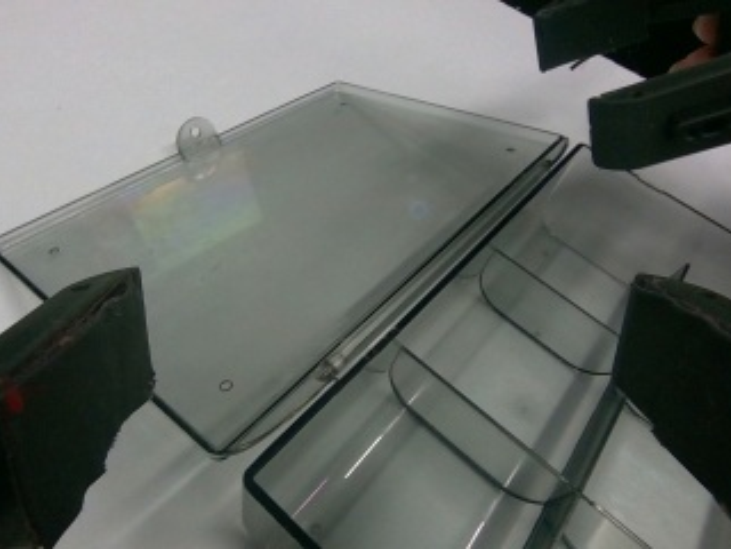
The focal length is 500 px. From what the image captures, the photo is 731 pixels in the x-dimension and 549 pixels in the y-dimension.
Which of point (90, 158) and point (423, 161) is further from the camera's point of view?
point (423, 161)

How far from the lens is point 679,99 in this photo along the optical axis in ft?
0.43

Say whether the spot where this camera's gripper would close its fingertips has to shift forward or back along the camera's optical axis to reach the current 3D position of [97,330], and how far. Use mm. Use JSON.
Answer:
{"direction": "back", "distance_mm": 43}

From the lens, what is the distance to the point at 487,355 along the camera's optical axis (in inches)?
7.06

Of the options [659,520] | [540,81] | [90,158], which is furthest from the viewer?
[540,81]

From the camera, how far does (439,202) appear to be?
0.23m

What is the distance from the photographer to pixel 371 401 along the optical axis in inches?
6.16

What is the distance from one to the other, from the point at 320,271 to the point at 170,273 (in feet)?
0.18

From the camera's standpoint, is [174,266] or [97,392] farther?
[174,266]

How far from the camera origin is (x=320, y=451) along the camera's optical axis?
14.3cm

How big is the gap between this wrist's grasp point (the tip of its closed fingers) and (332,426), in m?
0.06

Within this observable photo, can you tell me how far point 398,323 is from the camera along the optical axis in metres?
0.13

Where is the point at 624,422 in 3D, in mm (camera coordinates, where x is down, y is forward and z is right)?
(51, 176, 89)

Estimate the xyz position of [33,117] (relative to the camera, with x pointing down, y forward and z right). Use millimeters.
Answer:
(-68, 203, -143)

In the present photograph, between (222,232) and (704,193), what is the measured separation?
10.53 inches

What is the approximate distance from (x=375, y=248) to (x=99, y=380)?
0.462 ft

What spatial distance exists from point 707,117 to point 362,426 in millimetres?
126

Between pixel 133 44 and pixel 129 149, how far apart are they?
0.285 ft

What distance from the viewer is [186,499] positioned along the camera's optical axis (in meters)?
0.13

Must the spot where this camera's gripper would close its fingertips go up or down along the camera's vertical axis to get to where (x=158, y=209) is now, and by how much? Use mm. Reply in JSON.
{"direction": "up", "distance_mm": 32}

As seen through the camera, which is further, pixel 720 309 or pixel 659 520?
pixel 659 520

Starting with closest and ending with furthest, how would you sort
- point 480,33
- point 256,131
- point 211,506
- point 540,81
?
point 211,506 < point 256,131 < point 540,81 < point 480,33

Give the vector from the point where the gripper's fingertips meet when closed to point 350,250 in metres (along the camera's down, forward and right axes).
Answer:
(-0.016, 0.085, -0.009)

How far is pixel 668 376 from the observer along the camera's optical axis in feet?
0.27

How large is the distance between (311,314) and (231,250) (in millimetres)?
40

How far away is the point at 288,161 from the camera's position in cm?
22.3

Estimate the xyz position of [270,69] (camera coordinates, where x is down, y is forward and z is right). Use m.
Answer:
(-0.112, 0.267, -0.052)
